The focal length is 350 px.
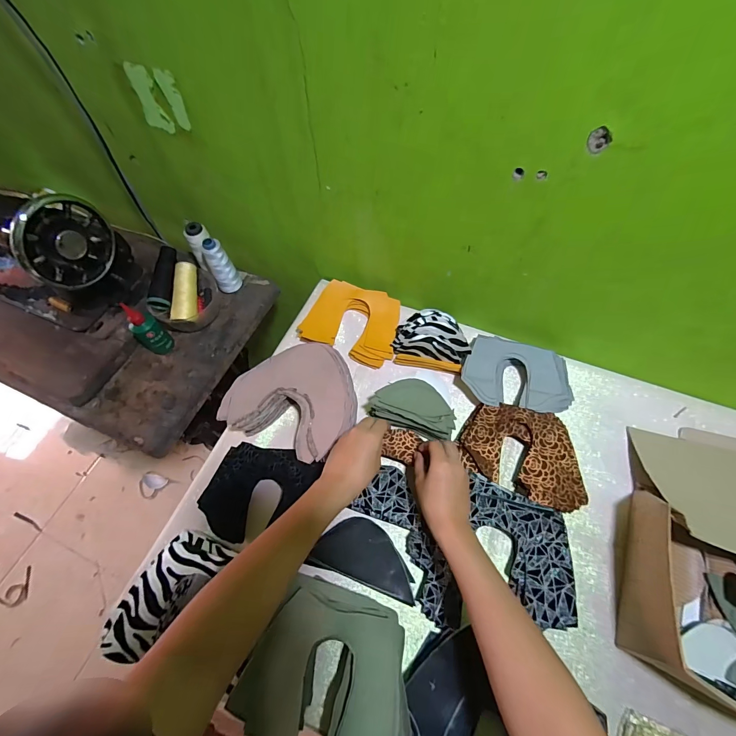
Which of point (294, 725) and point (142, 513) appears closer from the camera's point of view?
point (294, 725)

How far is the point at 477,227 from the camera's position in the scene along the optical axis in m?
0.473

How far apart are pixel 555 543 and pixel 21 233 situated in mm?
824

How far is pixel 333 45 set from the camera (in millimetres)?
364

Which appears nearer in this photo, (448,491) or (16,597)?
(448,491)

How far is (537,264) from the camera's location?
18.74 inches

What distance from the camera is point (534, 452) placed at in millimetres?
504

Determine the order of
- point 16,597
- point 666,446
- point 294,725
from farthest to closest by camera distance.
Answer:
point 16,597, point 666,446, point 294,725

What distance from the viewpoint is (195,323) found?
63.1 centimetres

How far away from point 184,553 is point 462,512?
0.350 metres

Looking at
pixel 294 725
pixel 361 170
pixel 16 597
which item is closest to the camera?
pixel 294 725

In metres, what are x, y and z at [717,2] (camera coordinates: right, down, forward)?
(0.256, -0.268, 0.253)

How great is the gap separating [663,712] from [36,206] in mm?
1010

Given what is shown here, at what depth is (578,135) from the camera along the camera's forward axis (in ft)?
1.125

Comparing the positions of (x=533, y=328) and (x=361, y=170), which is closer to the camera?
(x=361, y=170)

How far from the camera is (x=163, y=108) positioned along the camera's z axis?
0.513m

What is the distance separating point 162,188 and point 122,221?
29.4 centimetres

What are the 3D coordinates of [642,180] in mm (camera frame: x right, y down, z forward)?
(287, -196, 361)

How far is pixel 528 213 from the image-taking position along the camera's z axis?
426mm

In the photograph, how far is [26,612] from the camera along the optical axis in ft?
3.447

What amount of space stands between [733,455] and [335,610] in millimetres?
620

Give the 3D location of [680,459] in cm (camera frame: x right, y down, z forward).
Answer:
(47.8, 14.0, 52.9)

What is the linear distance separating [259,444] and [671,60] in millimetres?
614
